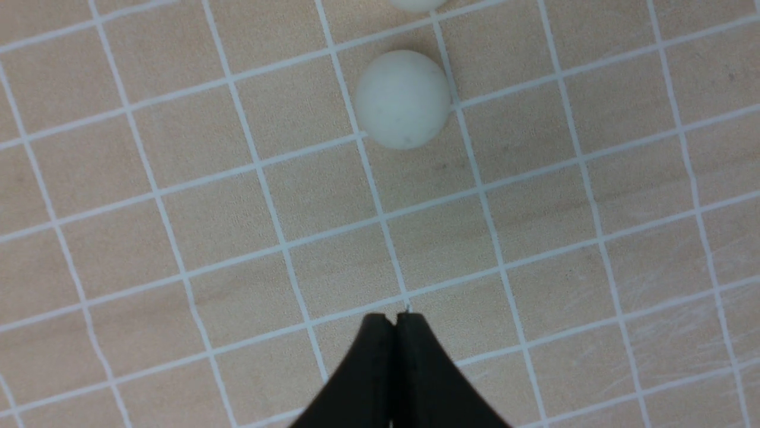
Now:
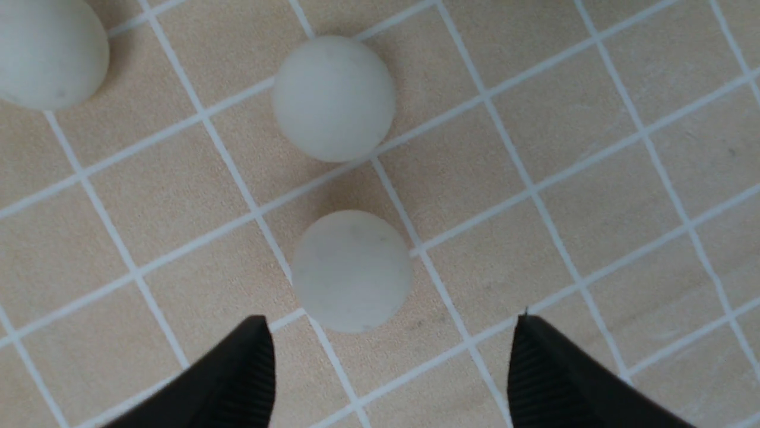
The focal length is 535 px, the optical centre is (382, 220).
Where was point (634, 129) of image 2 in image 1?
[653, 41]
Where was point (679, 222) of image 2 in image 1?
[673, 125]
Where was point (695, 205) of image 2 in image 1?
[689, 114]
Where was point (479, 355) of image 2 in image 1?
[486, 199]
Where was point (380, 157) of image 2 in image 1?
[440, 22]
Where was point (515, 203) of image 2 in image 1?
[542, 82]
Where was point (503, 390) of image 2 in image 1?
[499, 230]
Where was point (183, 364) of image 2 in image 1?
[254, 158]
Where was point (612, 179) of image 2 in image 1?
[626, 78]
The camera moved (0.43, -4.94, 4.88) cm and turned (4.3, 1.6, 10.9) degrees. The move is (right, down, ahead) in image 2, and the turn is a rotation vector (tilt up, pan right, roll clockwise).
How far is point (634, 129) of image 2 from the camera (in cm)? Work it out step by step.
Same point in image 1: (653, 41)
Lens distortion: small
With the camera's turn undone = (653, 41) rotated by (-4.3, -1.6, -10.9) degrees = (595, 42)
Shift in y = 42 - 129 = -87 px
Pixels from centre = 42 - 220 = -178 px
Depth = (focal length × move down - pixels from centre × move ahead) / shift = (535 × (-4.94) - (-178) × 4.88) / (-87) = (-2642.9 - (-868.64)) / (-87) = -1774.26 / (-87) = 20.4 cm
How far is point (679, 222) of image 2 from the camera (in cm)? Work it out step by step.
Same point in image 1: (673, 125)
Lens distortion: small
With the camera's turn undone = (673, 125) rotated by (-4.3, -1.6, -10.9) degrees = (631, 117)
Shift in y = 117 - 222 = -105 px
Pixels from centre = 117 - 220 = -103 px
Depth = (focal length × move down - pixels from centre × move ahead) / shift = (535 × (-4.94) - (-103) × 4.88) / (-105) = (-2642.9 - (-502.64)) / (-105) = -2140.26 / (-105) = 20.4 cm
